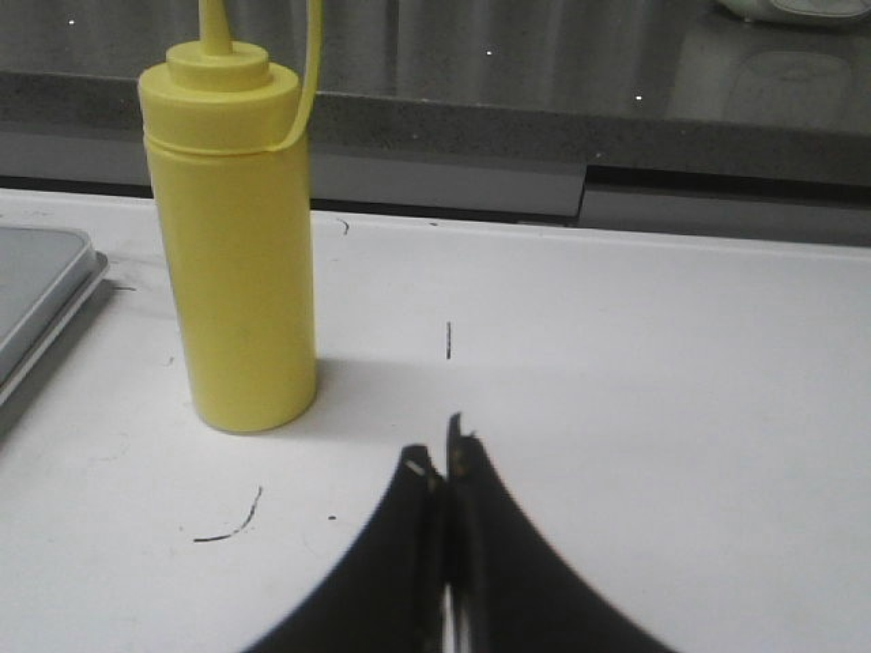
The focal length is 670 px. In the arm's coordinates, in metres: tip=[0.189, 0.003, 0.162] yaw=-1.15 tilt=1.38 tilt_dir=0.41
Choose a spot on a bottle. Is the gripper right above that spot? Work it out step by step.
Bottle: at (236, 238)
Spot straight below the gripper: below the picture
Offset right in the picture ≈ -0.080 m
Offset up in the picture ≈ 0.160 m
Picture right, in the arm's axes = (cos(yaw), sin(yaw)) = (cos(-1.15), sin(-1.15)) = (0.408, -0.913)
Picture up, in the arm's axes = (-sin(yaw), cos(yaw)) = (0.913, 0.408)
Move = offset right × picture right + offset up × picture up = -0.080 × (0.408, -0.913) + 0.160 × (0.913, 0.408) = (0.113, 0.138) m
Target = tip + move = (0.189, 0.003) + (0.113, 0.138) = (0.302, 0.141) m
Length of the move = √(0.113² + 0.138²) = 0.178 m
Lined up (within 0.02 m)? 0.178 ≥ 0.02, so no
